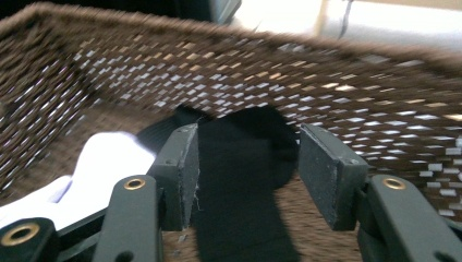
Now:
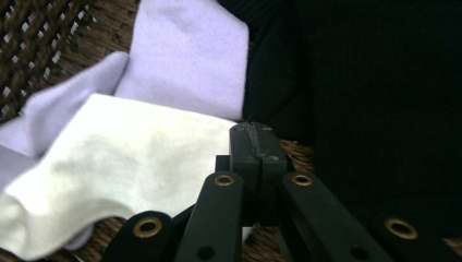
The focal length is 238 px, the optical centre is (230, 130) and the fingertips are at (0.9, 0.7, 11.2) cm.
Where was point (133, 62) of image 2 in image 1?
[74, 183]
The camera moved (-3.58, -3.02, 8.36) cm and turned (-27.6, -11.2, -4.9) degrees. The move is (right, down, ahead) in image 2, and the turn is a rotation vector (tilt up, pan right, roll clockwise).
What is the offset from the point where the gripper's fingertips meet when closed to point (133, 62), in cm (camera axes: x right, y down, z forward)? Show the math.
Same point in image 1: (74, 183)
Lens distortion: small
With the camera's turn undone = (74, 183) rotated by (27.6, 11.2, 4.9) degrees = (133, 55)
Parallax in y = 55 - 62 = -7 px, too small to triangulate
Depth by eye: about 15.5 cm
Right of the camera = (x - centre x) * depth / focal length = (133 - 230) * 15.5 / 238 = -6.3 cm
Down from the camera = (y - centre y) * depth / focal length = (62 - 130) * 15.5 / 238 = -4.4 cm
Offset = (right, down, depth) - fingertips = (-6.3, -4.4, 15.5) - (0.9, 0.7, 11.2) = (-7.2, -5.1, 4.3) cm
Would the fingertips close on that exact spot? no
